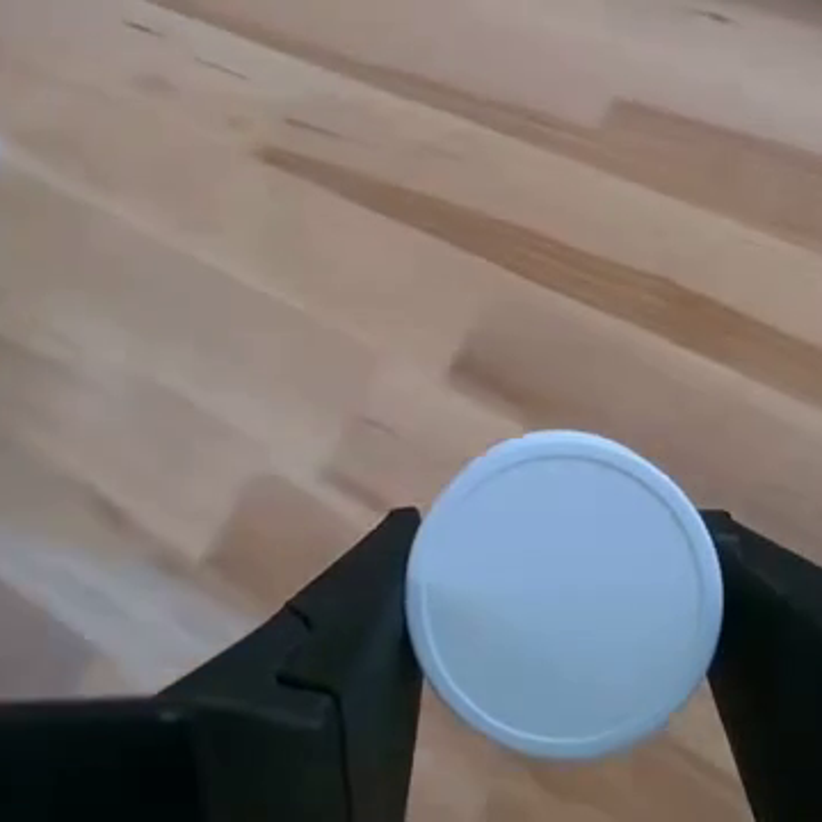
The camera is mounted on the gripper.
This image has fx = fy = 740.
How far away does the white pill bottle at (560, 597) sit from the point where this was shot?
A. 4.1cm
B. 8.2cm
B. 8.2cm
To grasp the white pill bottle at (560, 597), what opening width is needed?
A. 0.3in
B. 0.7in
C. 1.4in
C. 1.4in
